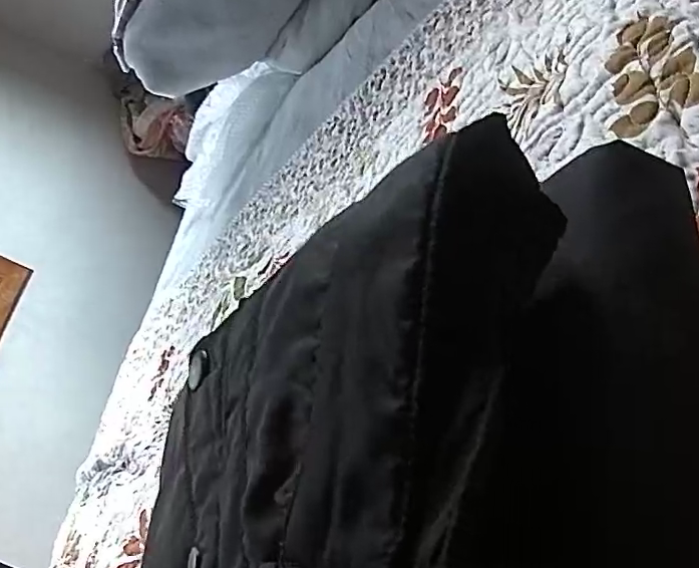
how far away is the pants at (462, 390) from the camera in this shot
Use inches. Approximately 4.6 in
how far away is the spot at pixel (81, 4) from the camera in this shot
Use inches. Approximately 79.2 in
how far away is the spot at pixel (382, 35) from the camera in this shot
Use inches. Approximately 30.0 in
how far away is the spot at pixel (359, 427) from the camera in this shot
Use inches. Approximately 4.8 in
